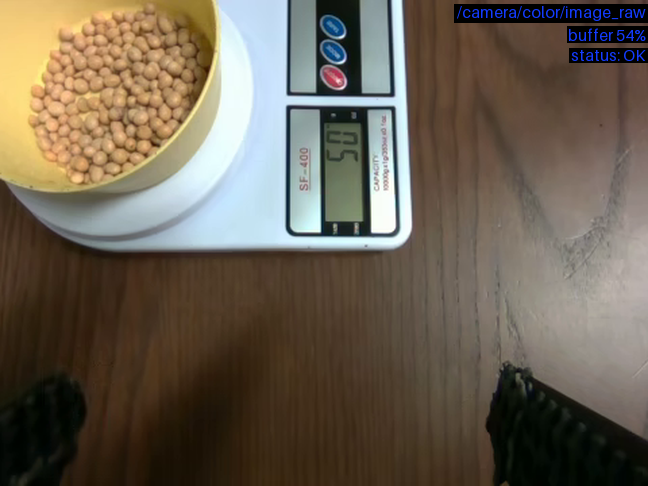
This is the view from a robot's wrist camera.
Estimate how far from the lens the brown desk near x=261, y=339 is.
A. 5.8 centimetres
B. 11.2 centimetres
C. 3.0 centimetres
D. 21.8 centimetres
D. 21.8 centimetres
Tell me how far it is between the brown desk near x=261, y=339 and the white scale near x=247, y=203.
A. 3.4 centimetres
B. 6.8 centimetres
B. 6.8 centimetres
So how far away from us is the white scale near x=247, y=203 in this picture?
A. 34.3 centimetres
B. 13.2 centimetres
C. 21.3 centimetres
C. 21.3 centimetres
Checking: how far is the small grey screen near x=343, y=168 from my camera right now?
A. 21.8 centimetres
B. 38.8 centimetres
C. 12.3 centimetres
A. 21.8 centimetres
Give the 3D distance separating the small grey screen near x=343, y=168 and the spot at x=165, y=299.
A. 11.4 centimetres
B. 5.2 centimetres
A. 11.4 centimetres
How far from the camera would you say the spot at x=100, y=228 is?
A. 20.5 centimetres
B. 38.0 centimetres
A. 20.5 centimetres
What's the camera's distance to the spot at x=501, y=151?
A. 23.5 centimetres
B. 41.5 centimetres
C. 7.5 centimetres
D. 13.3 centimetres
A. 23.5 centimetres
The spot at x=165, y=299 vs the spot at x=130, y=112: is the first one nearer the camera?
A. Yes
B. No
B. No
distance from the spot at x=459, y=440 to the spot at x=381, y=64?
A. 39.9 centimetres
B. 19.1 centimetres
B. 19.1 centimetres
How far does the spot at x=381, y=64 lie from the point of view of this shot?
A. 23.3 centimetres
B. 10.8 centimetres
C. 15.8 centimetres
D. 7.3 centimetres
A. 23.3 centimetres
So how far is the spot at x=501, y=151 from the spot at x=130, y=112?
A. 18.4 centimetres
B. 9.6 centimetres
A. 18.4 centimetres
